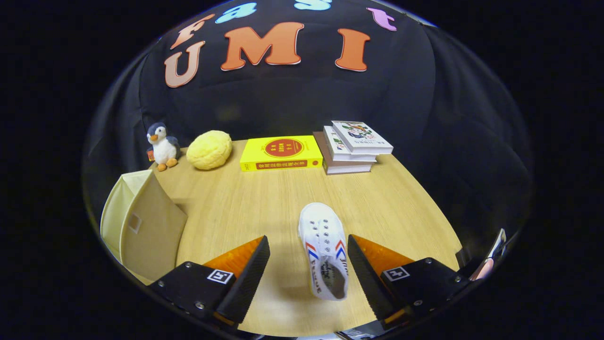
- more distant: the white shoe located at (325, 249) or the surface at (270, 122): the surface at (270, 122)
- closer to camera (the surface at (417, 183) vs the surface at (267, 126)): the surface at (417, 183)
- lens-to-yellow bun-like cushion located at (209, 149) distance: 437 mm
